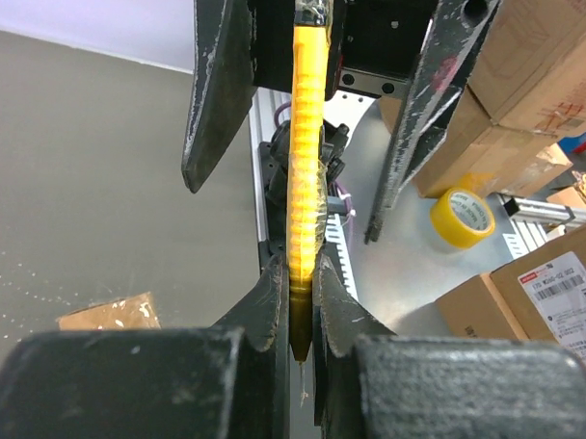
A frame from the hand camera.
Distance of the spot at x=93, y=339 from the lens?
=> That's 3.4 cm.
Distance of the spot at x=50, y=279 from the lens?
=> That's 38.6 cm.
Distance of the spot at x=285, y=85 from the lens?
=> That's 18.6 cm.
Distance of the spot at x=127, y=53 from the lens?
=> That's 61.3 cm.
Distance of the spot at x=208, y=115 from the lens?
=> That's 13.7 cm.
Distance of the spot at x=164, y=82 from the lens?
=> That's 60.4 cm.
